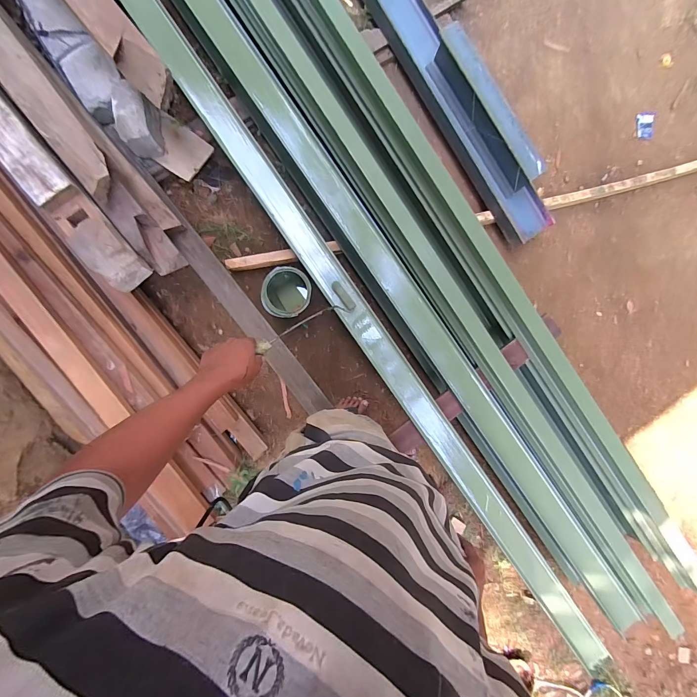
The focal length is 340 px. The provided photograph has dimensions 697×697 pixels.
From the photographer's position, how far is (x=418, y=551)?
28.1 centimetres

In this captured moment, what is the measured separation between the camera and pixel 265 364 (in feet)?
4.390

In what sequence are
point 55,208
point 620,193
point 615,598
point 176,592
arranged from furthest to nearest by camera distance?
point 620,193, point 615,598, point 55,208, point 176,592

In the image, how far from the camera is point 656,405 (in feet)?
4.816

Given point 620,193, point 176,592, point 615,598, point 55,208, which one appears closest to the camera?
point 176,592

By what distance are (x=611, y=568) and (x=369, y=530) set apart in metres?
1.442

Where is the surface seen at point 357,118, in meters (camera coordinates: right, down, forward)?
(0.030, -0.766, 1.122)

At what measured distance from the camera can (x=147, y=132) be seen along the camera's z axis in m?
1.126

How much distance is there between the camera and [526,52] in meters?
1.424

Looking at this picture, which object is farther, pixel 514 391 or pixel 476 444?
pixel 476 444

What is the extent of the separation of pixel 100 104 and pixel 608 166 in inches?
79.39

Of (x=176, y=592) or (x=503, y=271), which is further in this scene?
(x=503, y=271)

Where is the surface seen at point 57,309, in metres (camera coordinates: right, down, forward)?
(-0.900, -0.120, 1.040)

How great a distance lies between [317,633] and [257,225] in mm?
1378

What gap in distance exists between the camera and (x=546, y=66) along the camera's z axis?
143.4 centimetres

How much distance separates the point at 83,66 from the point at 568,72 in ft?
6.247

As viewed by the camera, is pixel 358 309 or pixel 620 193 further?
pixel 620 193

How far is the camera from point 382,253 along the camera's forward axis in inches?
44.15

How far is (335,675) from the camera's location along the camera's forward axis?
0.485 feet

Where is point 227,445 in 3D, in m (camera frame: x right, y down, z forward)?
(-0.432, 0.347, 1.204)

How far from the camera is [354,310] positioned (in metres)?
1.063

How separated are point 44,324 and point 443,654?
1.279m

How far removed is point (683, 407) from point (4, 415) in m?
2.623
